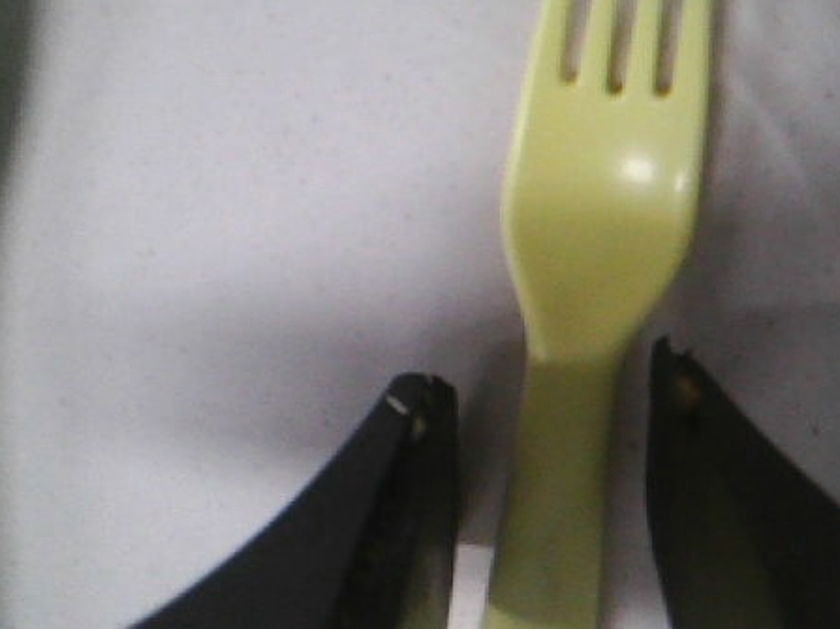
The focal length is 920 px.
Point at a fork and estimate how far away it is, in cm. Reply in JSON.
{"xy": [600, 192], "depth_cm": 12.1}
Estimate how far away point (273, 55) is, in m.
0.132
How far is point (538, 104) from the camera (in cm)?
12.2
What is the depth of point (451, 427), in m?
0.125
